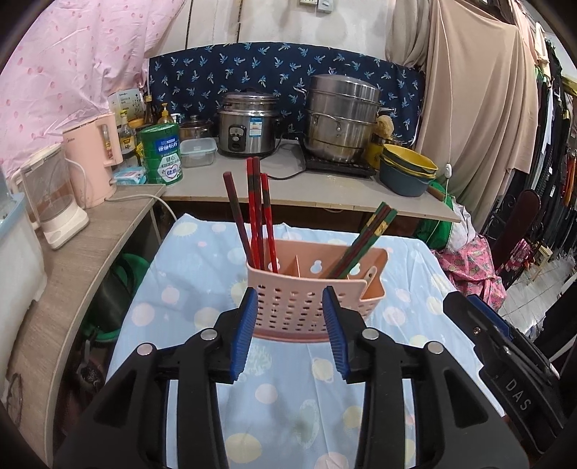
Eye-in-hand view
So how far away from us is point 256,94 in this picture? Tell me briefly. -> Point 256,94 is at a depth of 0.722 metres.
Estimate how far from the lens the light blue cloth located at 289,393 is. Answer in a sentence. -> The light blue cloth located at 289,393 lies at roughly 0.246 metres from the camera.
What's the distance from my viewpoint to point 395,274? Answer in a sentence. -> From the viewpoint of this photo, point 395,274 is 0.457 metres away.
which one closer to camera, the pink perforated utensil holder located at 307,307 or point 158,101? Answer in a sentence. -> The pink perforated utensil holder located at 307,307 and point 158,101 differ in depth, and the closer of them is the pink perforated utensil holder located at 307,307.
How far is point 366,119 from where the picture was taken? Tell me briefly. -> The camera is separated from point 366,119 by 0.684 metres.
